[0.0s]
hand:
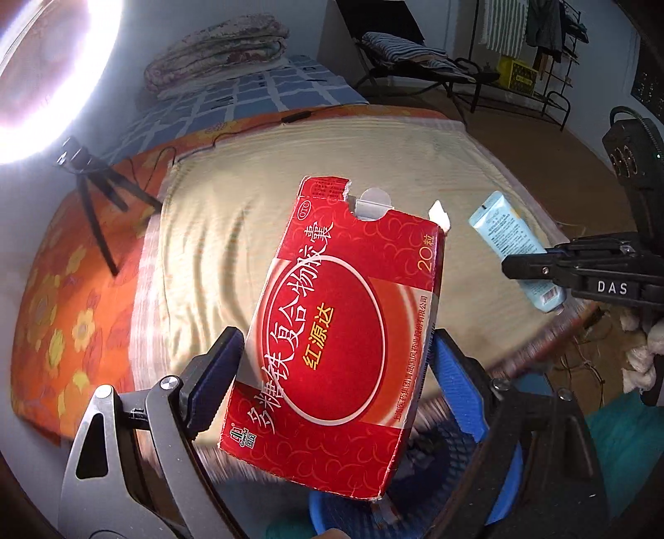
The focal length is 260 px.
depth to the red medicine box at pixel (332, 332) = 96mm
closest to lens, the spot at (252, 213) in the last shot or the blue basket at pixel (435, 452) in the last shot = the blue basket at pixel (435, 452) in the last shot
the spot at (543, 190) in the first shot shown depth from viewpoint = 856mm
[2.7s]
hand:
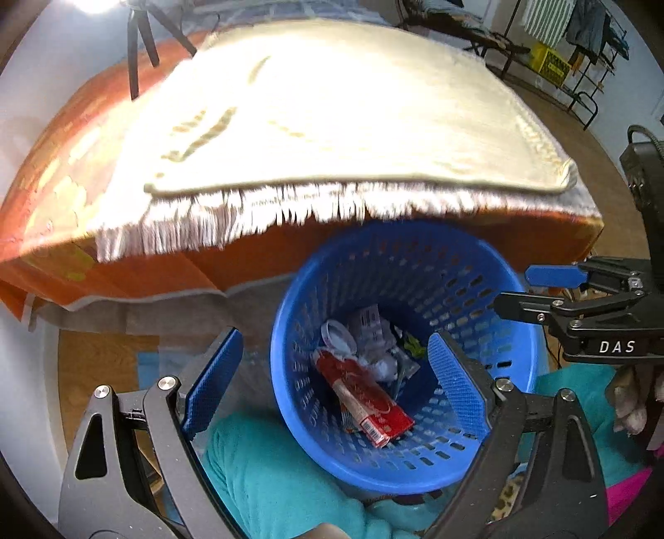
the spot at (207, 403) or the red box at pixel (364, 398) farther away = the red box at pixel (364, 398)
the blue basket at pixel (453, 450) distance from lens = 166mm
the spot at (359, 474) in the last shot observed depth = 128mm
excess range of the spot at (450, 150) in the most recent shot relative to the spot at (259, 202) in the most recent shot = 39mm
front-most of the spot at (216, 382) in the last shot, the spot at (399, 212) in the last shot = the spot at (216, 382) in the last shot
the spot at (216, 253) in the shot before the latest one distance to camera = 254mm
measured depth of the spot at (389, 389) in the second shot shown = 335mm
